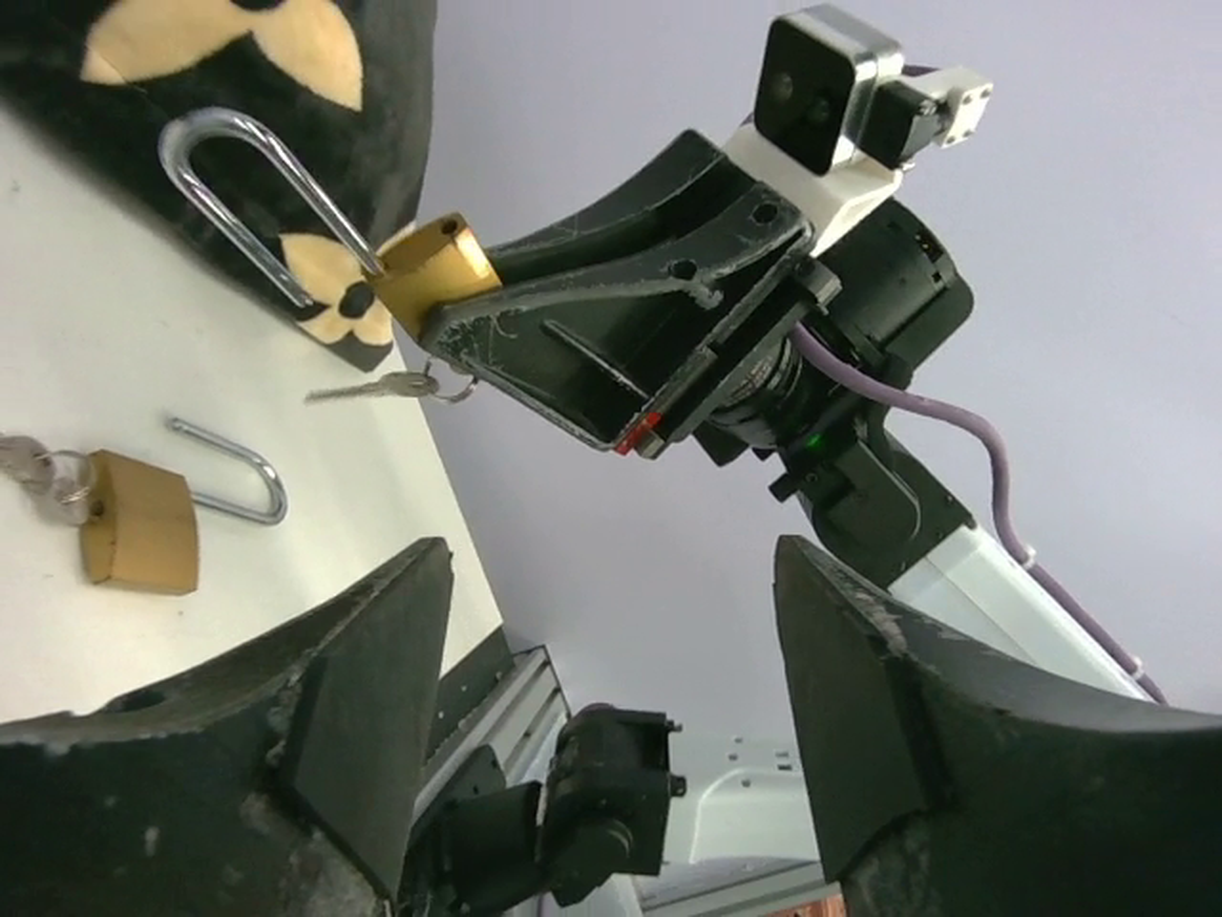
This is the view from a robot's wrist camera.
**Question:** Can you estimate how wide the brass padlock at x=142, y=533 actually is?
(A) 0.063 metres
(B) 0.134 metres
(C) 0.092 metres
(D) 0.043 metres
**Answer:** (D)

**Question:** How much is the distance from the brass padlock at x=142, y=533 to the thin key at x=405, y=383?
(A) 0.156 metres
(B) 0.303 metres
**Answer:** (A)

**Question:** the depth at the brass padlock at x=142, y=533?
(A) 0.303 metres
(B) 0.581 metres
(C) 2.143 metres
(D) 1.116 metres
**Answer:** (A)

